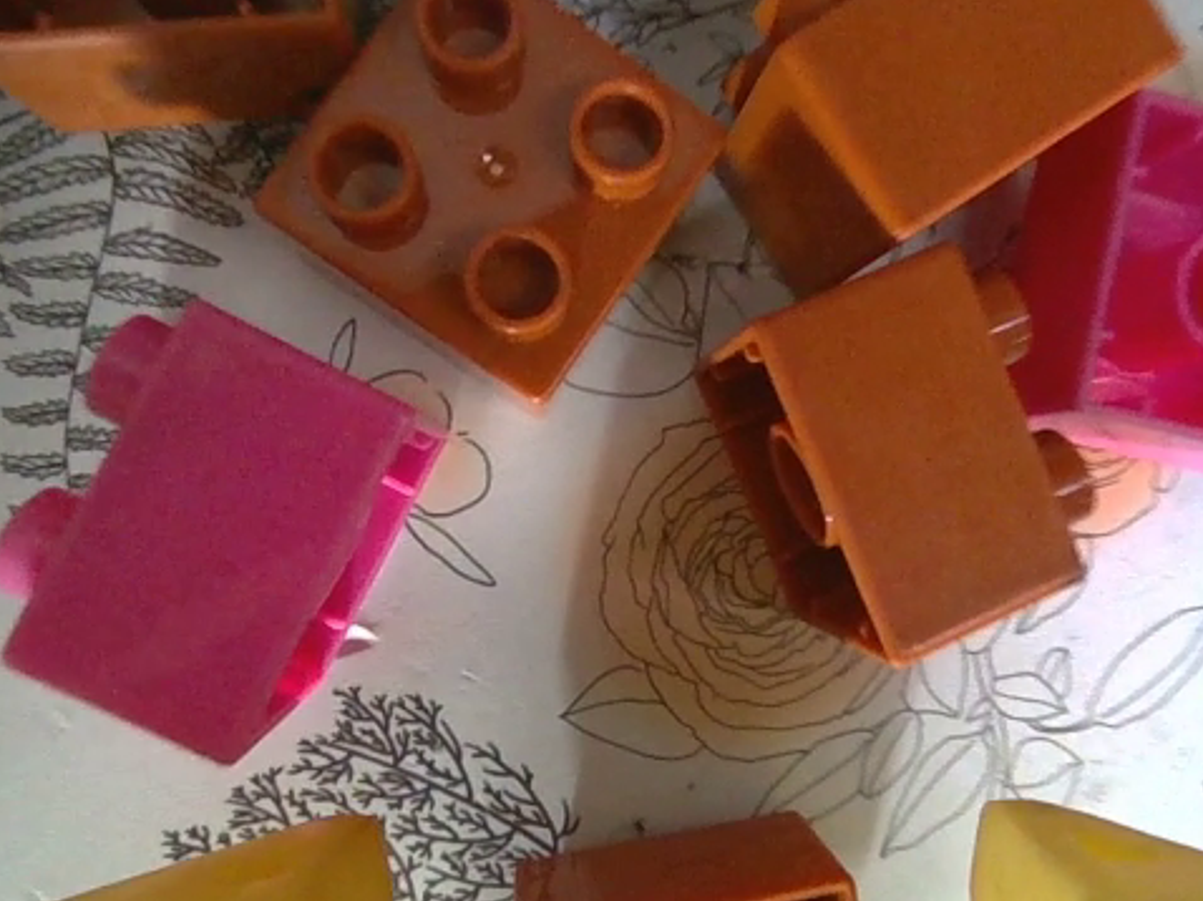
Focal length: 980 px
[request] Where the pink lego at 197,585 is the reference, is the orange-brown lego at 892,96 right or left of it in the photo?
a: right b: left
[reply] a: right
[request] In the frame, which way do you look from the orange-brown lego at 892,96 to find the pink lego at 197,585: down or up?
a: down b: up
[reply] a: down
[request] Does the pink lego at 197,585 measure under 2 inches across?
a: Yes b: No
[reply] a: Yes
